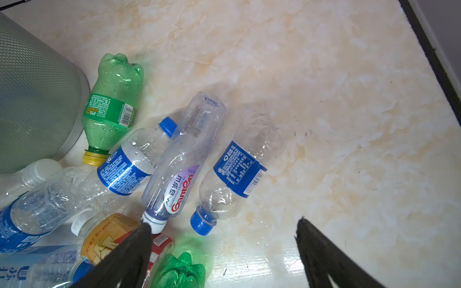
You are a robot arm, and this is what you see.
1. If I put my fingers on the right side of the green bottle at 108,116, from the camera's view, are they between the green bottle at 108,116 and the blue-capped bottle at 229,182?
yes
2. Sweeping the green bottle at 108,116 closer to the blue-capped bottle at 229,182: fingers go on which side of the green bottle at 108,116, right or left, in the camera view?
left
